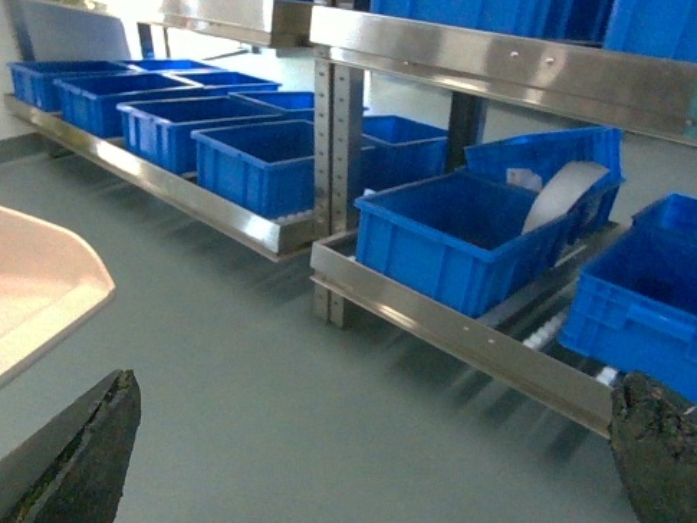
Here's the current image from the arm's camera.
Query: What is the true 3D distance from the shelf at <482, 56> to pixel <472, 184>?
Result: Approximately 698 millimetres.
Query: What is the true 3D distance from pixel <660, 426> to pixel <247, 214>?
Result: Approximately 1585 millimetres.
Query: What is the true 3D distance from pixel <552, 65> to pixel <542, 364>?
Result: Approximately 550 millimetres.
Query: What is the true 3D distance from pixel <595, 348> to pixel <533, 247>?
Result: Approximately 269 millimetres.
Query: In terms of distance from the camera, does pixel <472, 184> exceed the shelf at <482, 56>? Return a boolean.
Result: True
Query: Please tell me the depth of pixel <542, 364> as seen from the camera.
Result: Approximately 1113 millimetres.
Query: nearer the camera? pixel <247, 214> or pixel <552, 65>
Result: Pixel <552, 65>.
